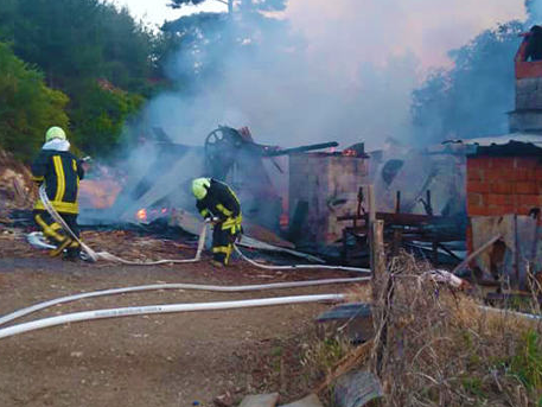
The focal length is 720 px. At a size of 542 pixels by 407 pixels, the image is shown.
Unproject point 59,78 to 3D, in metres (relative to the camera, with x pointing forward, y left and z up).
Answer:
(31.31, 9.03, 5.33)

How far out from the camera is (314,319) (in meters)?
5.49

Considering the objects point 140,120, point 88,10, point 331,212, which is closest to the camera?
point 331,212

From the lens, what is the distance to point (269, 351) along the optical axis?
536 centimetres

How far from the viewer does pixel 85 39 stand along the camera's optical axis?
31.9 meters

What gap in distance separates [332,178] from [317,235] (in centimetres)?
116

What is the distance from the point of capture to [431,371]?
4.01m

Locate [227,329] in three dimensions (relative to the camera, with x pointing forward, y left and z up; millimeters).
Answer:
(5972, 363, -1040)

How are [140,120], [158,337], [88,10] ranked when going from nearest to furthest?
[158,337] → [140,120] → [88,10]

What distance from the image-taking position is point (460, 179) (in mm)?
15052

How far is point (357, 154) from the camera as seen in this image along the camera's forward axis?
47.9 feet

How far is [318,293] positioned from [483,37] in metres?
18.2

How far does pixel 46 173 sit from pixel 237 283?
8.70 ft

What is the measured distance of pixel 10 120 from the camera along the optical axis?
2037 centimetres

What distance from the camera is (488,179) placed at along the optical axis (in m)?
7.53

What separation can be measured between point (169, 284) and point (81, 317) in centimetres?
192

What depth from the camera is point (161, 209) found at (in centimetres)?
1589

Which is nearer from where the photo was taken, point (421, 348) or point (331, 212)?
point (421, 348)

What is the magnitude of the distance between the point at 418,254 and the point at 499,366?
611cm

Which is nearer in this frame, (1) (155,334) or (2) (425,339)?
(2) (425,339)

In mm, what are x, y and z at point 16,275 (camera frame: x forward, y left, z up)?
(7480, 2615, -743)

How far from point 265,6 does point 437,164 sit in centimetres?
1476
